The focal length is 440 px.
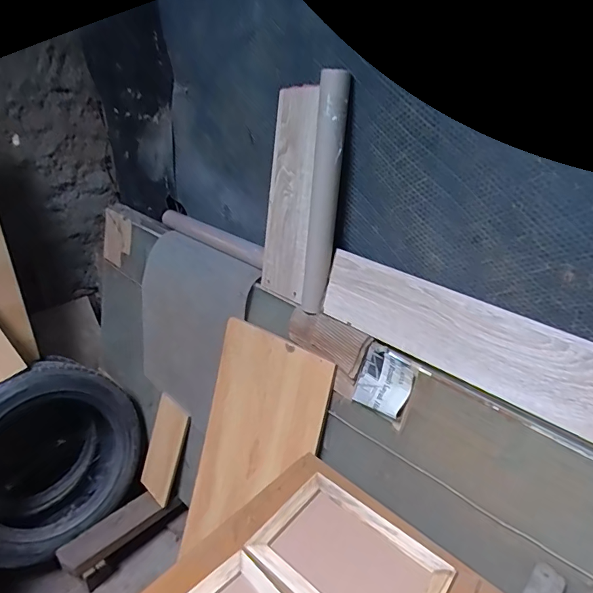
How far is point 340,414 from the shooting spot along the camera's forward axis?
3.355ft

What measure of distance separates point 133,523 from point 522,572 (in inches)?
49.64

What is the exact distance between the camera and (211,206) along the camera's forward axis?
1331 millimetres

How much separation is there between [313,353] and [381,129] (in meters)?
0.514

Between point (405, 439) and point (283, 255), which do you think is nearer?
point (405, 439)

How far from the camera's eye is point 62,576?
1413mm

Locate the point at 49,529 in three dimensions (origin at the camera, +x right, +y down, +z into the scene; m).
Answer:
(-0.774, 0.731, 1.375)

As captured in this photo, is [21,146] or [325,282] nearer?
[325,282]

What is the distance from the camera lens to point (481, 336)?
0.803 m

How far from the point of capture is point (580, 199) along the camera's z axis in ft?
2.095

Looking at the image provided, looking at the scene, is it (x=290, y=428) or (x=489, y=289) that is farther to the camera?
(x=290, y=428)

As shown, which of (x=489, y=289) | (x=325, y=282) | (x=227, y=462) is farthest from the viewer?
(x=227, y=462)

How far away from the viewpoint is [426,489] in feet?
2.937

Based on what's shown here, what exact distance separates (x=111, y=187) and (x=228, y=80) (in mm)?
907

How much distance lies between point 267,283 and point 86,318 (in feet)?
3.852

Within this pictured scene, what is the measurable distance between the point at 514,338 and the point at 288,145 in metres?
0.620

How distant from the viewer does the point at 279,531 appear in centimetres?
79.2

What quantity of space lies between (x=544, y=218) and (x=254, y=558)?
72.3 centimetres

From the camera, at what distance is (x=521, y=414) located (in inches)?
29.88

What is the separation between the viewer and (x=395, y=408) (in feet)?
2.966

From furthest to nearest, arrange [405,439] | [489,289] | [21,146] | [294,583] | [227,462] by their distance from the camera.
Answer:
[21,146] > [227,462] > [405,439] > [489,289] > [294,583]

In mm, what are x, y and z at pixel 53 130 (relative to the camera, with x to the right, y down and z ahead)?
(-925, -631, 1670)

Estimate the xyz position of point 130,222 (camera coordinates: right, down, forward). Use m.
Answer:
(-0.577, -0.259, 1.528)
